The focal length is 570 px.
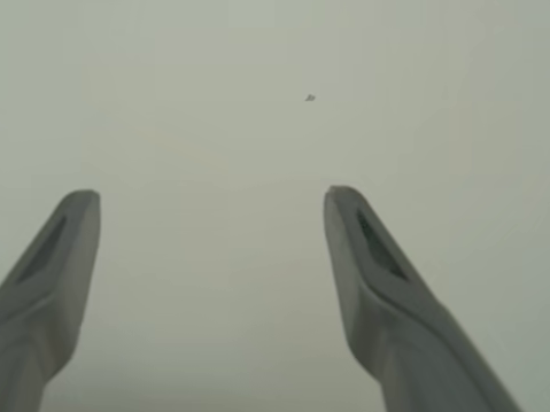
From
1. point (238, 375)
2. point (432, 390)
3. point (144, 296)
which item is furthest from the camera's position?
point (238, 375)

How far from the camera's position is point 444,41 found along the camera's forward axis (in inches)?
15.71

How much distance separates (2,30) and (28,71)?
29 millimetres

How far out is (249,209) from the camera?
422 millimetres

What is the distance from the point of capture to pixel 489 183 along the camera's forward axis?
45.3 centimetres

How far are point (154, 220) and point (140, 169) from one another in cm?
4.1

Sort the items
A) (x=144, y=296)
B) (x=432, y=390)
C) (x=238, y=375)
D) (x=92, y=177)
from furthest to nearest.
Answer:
(x=238, y=375)
(x=144, y=296)
(x=92, y=177)
(x=432, y=390)

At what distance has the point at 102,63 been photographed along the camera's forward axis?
0.36 meters

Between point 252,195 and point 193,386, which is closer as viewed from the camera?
point 252,195

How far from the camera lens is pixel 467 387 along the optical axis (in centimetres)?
7.2

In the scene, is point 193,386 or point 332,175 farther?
point 193,386

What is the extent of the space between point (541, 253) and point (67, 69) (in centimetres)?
40.4

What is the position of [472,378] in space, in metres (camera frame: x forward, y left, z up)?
(0.073, -0.025, -0.022)

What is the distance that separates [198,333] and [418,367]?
1.306 feet

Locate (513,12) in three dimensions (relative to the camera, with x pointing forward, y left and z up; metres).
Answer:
(0.399, -0.165, 0.136)

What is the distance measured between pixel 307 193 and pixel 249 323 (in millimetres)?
120

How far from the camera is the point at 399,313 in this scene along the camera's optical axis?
0.276 feet

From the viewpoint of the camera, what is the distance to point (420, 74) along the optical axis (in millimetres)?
405

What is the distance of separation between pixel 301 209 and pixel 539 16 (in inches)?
8.48

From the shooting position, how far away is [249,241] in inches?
17.03

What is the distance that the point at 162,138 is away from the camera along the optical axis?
38.7 centimetres

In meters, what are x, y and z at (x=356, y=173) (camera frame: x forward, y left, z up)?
(0.427, -0.060, 0.025)

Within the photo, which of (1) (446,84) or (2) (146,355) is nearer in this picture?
(1) (446,84)
